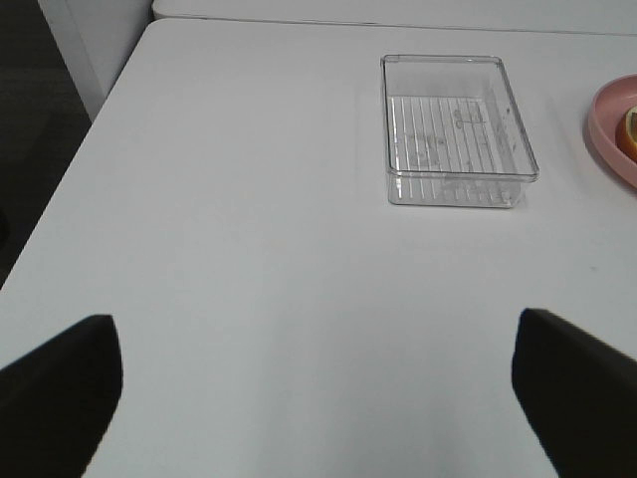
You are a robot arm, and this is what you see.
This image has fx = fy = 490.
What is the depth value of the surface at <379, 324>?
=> ~39.1cm
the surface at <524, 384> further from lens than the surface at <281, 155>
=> no
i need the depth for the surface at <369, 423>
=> ~34.1cm
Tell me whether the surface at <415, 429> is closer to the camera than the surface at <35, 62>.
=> yes
